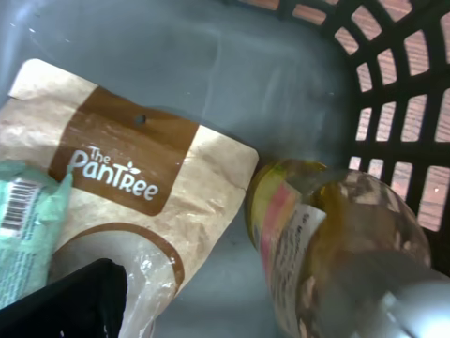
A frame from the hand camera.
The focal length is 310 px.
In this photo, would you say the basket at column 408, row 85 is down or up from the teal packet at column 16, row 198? up
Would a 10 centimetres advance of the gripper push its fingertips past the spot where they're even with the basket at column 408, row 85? yes
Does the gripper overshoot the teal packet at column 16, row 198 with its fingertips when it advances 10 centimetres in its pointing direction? yes
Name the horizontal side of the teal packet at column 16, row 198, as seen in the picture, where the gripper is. right
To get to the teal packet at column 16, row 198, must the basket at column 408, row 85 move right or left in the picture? left
